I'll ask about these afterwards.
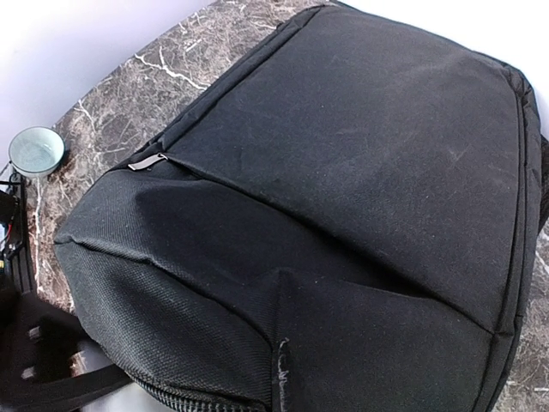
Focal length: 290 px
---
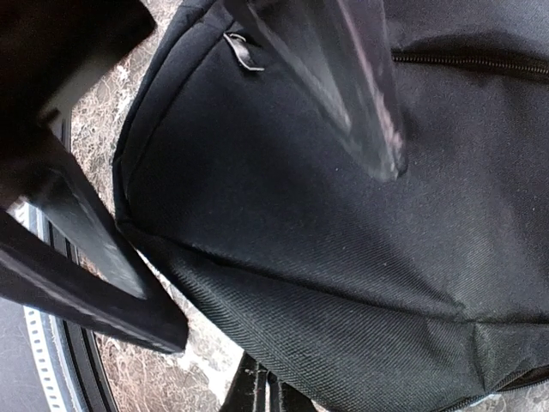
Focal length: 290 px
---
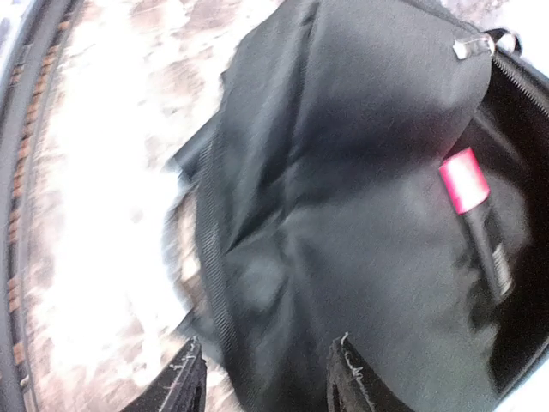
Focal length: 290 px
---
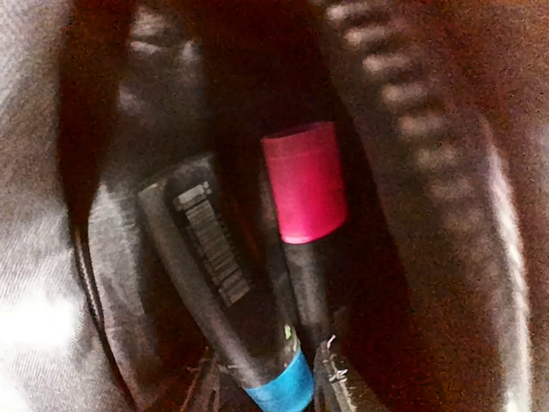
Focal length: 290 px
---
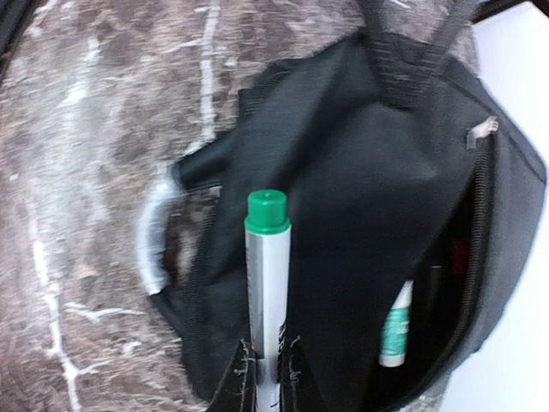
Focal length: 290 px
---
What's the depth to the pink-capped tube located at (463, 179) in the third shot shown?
The pink-capped tube located at (463, 179) in the third shot shown appears at a camera distance of 0.147 m.
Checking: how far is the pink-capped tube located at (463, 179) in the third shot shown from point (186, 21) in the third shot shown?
Taking depth into account, the pink-capped tube located at (463, 179) in the third shot shown and point (186, 21) in the third shot shown are 0.231 m apart.
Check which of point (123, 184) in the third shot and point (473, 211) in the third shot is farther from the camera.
In terms of distance to the camera, between point (123, 184) in the third shot and point (473, 211) in the third shot the larger belongs to point (123, 184) in the third shot.
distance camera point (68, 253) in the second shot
Point (68, 253) in the second shot appears at a camera distance of 0.242 m.
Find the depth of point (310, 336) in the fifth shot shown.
Point (310, 336) in the fifth shot shown has a depth from the camera of 0.177 m.
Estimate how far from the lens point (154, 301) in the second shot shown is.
The scene depth at point (154, 301) in the second shot shown is 0.065 m.
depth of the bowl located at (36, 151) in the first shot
From the lens, the bowl located at (36, 151) in the first shot is about 0.444 m away.
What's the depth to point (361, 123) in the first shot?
The distance between the lens and point (361, 123) in the first shot is 0.208 m.
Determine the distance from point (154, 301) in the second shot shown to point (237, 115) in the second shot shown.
From point (154, 301) in the second shot shown to point (237, 115) in the second shot shown it is 0.111 m.
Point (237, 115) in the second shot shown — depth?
In camera coordinates, point (237, 115) in the second shot shown has a depth of 0.150 m.
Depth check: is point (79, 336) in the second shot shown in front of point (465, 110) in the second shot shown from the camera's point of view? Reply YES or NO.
NO.
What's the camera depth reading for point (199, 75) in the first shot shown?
Measured from the camera, point (199, 75) in the first shot shown is 0.442 m away.
